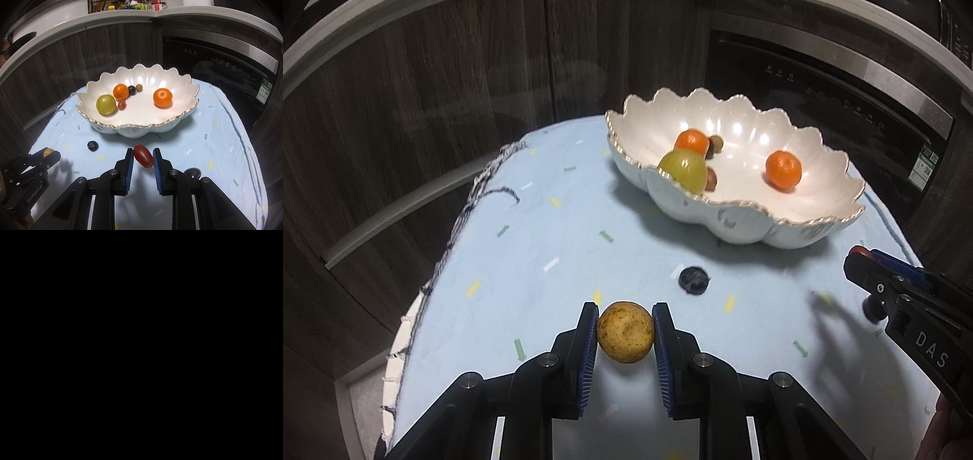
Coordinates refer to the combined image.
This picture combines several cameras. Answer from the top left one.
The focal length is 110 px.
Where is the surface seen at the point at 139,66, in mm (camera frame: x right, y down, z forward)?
(-13, -189, 335)

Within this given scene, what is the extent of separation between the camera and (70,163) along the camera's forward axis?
0.556ft

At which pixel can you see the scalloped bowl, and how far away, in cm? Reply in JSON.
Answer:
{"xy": [141, 129], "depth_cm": 14.6}

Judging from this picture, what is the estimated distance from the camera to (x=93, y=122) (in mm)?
150

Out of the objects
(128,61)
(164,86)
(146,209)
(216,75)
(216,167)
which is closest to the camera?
(146,209)

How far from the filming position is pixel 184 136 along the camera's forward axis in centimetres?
20.2

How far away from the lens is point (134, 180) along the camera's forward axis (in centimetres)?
15.0

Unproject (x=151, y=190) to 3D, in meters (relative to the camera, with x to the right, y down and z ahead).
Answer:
(0.013, 0.100, 0.137)

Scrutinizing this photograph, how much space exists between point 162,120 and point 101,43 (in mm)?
473

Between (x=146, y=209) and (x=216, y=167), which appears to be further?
(x=216, y=167)

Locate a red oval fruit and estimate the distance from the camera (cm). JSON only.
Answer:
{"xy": [143, 158], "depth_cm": 10.7}

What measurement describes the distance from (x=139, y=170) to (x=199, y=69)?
47.9cm

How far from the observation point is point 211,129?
20.3cm

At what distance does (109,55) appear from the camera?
1.500 ft

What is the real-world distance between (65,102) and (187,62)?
56.3 cm

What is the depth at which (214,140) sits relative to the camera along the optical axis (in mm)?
184

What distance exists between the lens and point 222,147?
16.8 centimetres

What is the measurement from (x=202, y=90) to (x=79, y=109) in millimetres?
352

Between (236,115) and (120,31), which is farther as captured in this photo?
(120,31)
